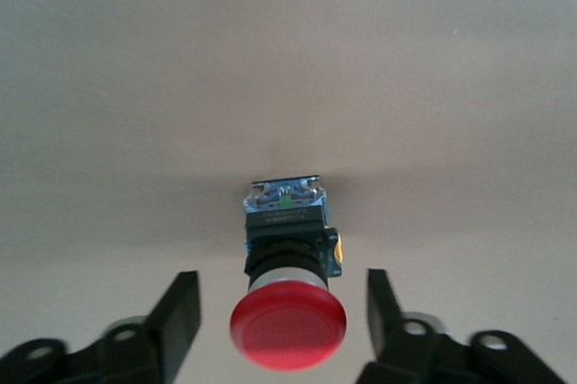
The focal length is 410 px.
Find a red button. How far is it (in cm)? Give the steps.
Position in the image: (289, 325)
Endpoints: (230, 326), (345, 326)
Span in pixels = 345 - 230 = 115 px
Real span ~ 3.8 cm
Distance = focal length * real span / span in pixels = 410 * 3.8 / 115 = 13.5 cm
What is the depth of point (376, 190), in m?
0.203
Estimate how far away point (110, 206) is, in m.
0.199
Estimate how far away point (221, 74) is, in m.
0.175
